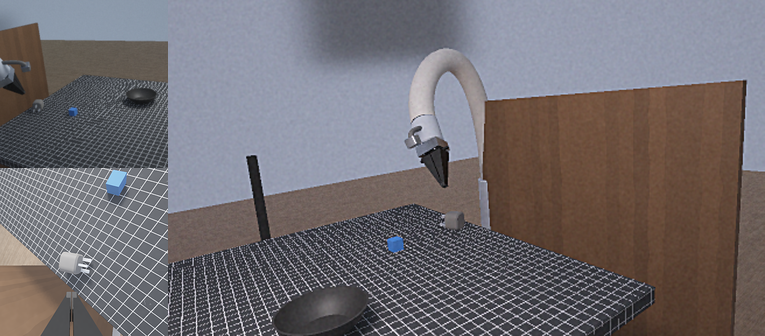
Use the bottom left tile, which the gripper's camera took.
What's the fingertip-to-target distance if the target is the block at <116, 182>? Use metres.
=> 0.197 m
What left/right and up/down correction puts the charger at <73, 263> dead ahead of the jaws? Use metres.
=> right 0.003 m, then up 0.013 m
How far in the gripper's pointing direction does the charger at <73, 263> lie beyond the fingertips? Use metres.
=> 0.070 m
